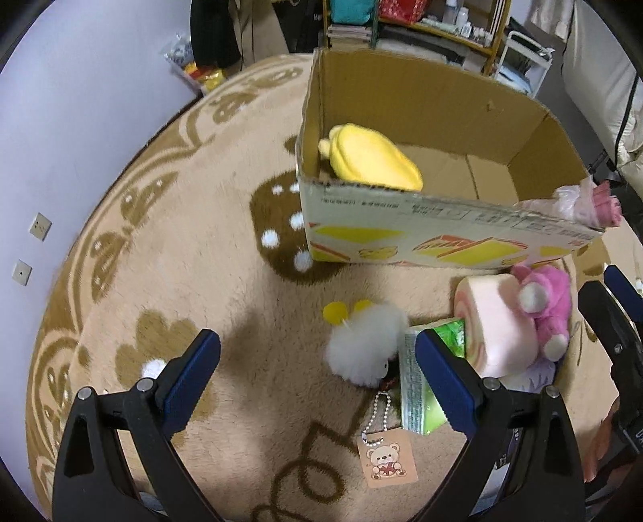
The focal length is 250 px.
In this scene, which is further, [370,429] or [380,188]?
[370,429]

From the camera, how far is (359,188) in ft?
0.324

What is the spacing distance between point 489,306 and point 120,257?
1.124 ft

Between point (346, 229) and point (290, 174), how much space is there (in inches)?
4.85

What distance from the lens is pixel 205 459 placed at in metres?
0.145

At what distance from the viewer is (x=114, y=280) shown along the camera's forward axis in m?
0.199

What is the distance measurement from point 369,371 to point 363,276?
8.3 cm

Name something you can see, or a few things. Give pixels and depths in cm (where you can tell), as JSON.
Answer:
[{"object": "rolled pink towel", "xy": [603, 205]}, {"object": "yellow plush", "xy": [374, 157], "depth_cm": 16.8}, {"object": "white fluffy toy", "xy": [362, 345], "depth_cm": 14.7}, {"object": "green tissue pack", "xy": [418, 386], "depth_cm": 13.4}, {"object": "bear tag", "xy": [388, 464], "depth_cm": 13.7}, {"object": "pink plush", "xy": [547, 305]}]

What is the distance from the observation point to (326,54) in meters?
0.146

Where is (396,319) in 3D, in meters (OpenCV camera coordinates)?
(0.051, 0.037, 0.154)

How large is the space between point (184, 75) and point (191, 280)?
1061 millimetres

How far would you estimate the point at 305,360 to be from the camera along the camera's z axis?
17.9 cm

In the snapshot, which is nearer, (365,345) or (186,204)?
(365,345)

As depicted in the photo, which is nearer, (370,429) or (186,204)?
(370,429)

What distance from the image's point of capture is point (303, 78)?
1.073 feet

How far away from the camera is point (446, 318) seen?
0.608 feet

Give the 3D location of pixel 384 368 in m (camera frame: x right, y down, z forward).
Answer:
(0.042, 0.067, 0.144)

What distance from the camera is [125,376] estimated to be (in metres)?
0.164
